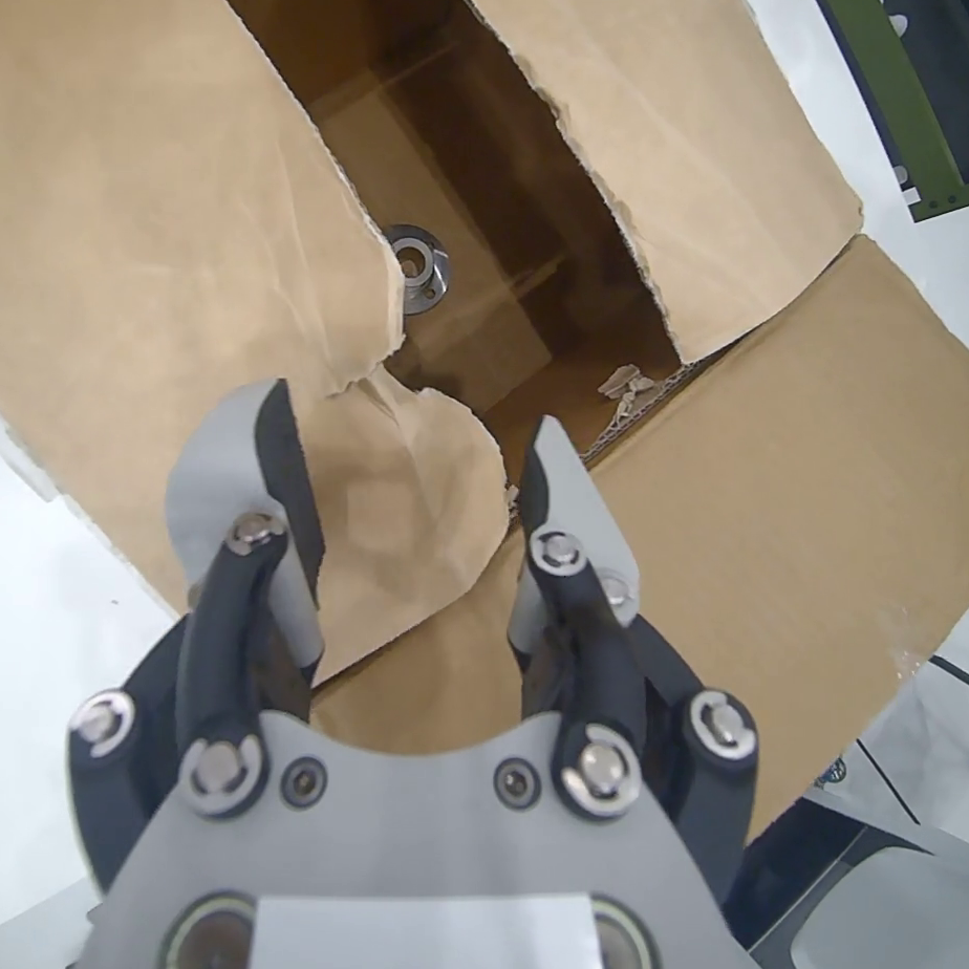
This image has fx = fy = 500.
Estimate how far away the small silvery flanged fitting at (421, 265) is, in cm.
29.9
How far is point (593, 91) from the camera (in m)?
0.16
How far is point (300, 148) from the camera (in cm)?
14.2
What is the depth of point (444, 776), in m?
0.06
